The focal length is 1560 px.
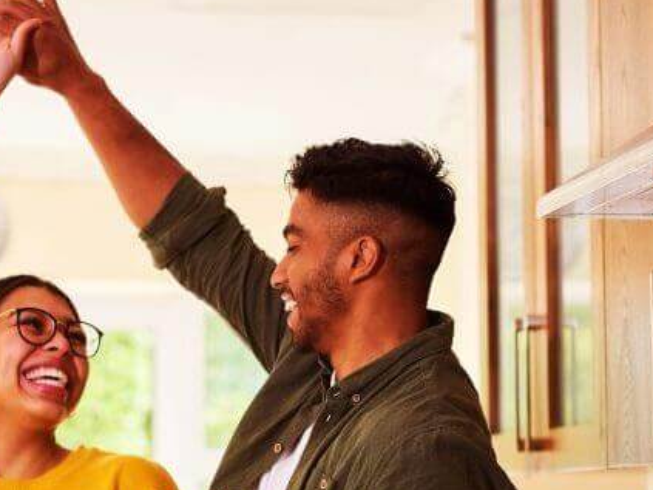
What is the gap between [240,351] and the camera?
22.9ft

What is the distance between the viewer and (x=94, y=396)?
6.98 metres

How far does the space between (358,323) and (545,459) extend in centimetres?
70

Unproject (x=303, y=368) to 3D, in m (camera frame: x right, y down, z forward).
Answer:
(-0.03, 0.16, 2.01)

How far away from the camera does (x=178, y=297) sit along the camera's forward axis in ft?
22.8

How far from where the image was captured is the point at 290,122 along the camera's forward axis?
19.3 ft

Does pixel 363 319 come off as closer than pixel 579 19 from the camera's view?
Yes

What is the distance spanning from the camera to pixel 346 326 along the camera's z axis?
1814mm

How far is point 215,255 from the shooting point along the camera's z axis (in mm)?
2241

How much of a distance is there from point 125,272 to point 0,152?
2.39 feet

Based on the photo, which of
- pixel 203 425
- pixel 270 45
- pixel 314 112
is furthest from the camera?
pixel 203 425

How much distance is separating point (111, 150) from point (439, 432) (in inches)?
34.5

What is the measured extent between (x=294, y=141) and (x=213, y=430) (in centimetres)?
143

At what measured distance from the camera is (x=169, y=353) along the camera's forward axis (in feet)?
23.0

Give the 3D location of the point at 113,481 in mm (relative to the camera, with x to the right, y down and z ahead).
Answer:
(-292, 324, 2131)

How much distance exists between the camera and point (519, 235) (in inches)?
100

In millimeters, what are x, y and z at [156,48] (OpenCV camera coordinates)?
(-515, -595, 4731)

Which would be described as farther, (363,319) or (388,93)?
(388,93)

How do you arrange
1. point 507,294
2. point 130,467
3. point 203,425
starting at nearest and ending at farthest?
point 130,467, point 507,294, point 203,425

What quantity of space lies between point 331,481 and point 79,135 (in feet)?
15.1

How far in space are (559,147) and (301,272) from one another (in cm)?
65

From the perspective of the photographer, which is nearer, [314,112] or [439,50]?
[439,50]

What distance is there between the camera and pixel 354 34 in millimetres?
4568
